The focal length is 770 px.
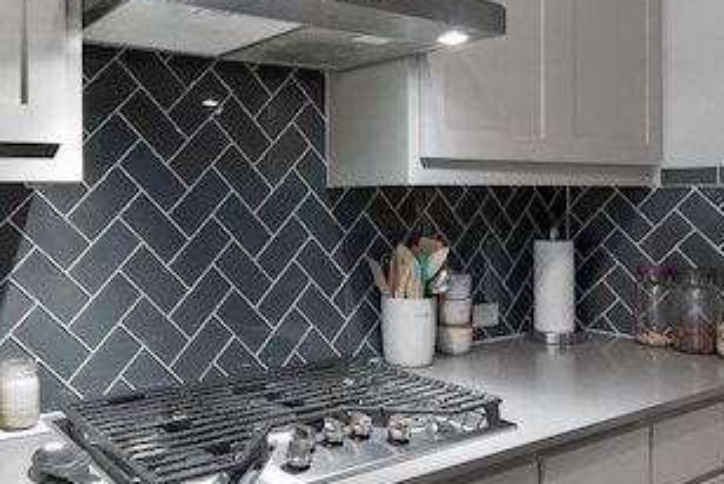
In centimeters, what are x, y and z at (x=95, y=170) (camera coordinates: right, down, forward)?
(-56, -15, 154)

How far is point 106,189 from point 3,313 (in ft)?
1.07

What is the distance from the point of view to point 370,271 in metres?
2.08

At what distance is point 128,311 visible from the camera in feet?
5.26

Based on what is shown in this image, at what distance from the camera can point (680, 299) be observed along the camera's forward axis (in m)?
2.34

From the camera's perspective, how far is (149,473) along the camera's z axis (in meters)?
1.13

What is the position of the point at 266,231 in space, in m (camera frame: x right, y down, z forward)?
(-0.24, -0.03, 1.85)

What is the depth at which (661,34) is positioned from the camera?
2.37 metres

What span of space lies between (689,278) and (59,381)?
173cm

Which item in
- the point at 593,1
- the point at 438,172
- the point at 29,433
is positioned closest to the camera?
the point at 29,433

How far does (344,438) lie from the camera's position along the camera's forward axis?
1357mm

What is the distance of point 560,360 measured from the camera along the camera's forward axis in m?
2.16

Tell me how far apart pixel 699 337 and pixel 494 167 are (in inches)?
33.7

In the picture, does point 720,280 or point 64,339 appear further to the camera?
point 720,280

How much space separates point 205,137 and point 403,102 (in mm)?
451

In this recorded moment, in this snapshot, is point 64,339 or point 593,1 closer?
point 64,339

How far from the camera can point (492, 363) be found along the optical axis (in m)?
2.11

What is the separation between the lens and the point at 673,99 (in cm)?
237

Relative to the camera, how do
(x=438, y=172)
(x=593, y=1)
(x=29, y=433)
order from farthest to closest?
1. (x=593, y=1)
2. (x=438, y=172)
3. (x=29, y=433)

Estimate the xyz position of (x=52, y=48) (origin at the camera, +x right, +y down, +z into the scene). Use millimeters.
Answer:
(-487, -305, 1149)

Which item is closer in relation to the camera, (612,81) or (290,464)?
(290,464)

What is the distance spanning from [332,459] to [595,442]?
62 cm

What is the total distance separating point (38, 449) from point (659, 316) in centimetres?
181
